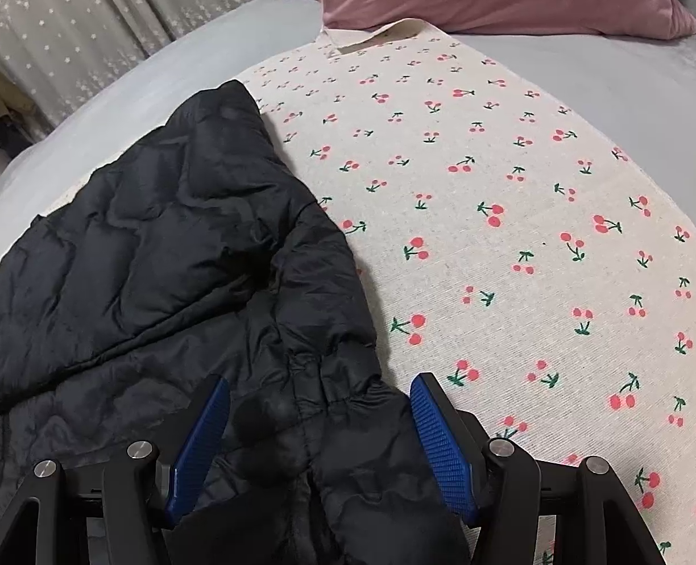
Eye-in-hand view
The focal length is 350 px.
**What's the depth of the spot at [484, 98] in this frame?
1) 34.2cm 2) 22.3cm**
2) 22.3cm

**What depth does the camera see the spot at [78, 320] at?
1) 16.8cm 2) 4.4cm 3) 2.3cm 4) 8.6cm**
1) 16.8cm

**Compare the depth of the spot at [210, 508] and the spot at [545, 157]; which is closer to the camera?
1) the spot at [210, 508] 2) the spot at [545, 157]**
1) the spot at [210, 508]

**ok so the spot at [194, 403] and the spot at [182, 289], which one is further away from the camera in this shot
1) the spot at [194, 403] 2) the spot at [182, 289]**
2) the spot at [182, 289]

